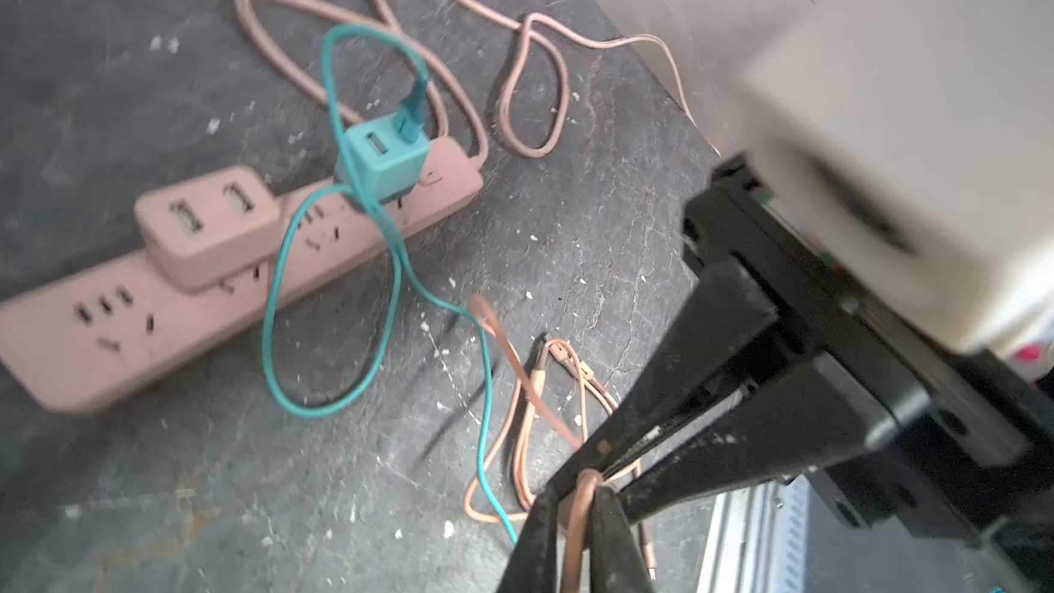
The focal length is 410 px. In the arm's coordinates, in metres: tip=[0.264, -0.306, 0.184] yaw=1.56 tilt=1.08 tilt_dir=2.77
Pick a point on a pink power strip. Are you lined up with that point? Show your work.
Pink power strip: pixel (92, 336)
Where the gripper would land if it went straight down: (401, 523)
Offset right in the picture: about -0.138 m
Offset up in the picture: about 0.062 m
Picture right, in the arm's axes = (cos(yaw), sin(yaw)) = (cos(1.56), sin(1.56)) = (0.011, 1.000)
Picture up, in the arm's axes = (-sin(yaw), cos(yaw)) = (-1.000, 0.011)
Move = offset right * picture right + offset up * picture up = -0.138 * (0.011, 1.000) + 0.062 * (-1.000, 0.011) = (-0.064, -0.137) m
Goal = tip + move = (0.264, -0.306) + (-0.064, -0.137) = (0.200, -0.443) m
Distance to move = sqrt((-0.064)^2 + (-0.137)^2) = 0.151 m
Lined up (within 0.02 m)? 0.151 >= 0.02, so no
